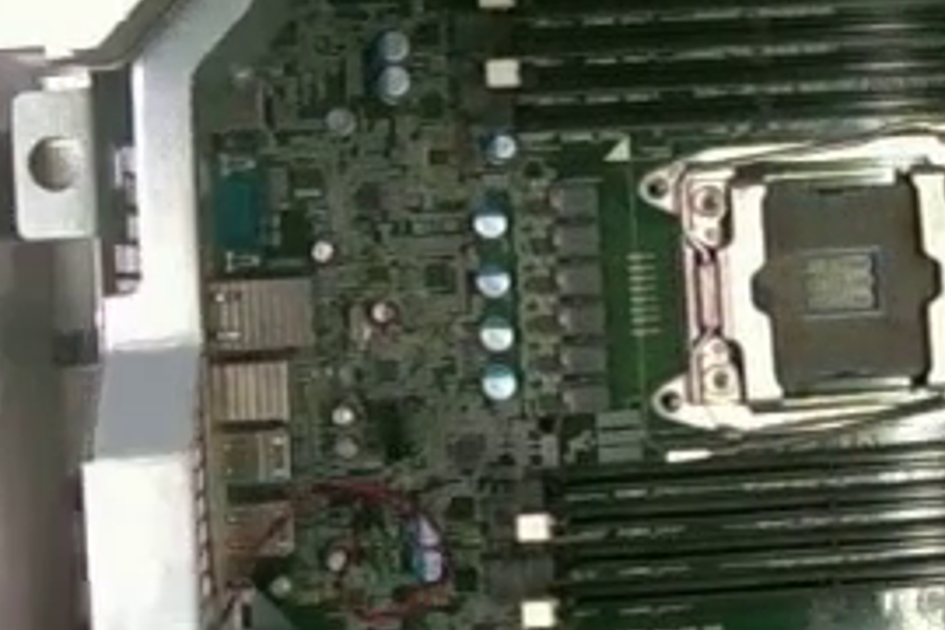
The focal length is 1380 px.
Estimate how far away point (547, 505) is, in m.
0.35
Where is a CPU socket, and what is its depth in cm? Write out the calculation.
Location: (838, 253)
Endpoints: (827, 146), (846, 429)
Size in the image = √((846 − 827)² + (429 − 146)²) = 284 px
Physical size ≈ 7.4 cm
Depth = focal length × physical size ÷ size in the image = 1380 × 7.4 ÷ 284 = 36.0 cm
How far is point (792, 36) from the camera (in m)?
0.36
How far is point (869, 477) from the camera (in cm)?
36.1
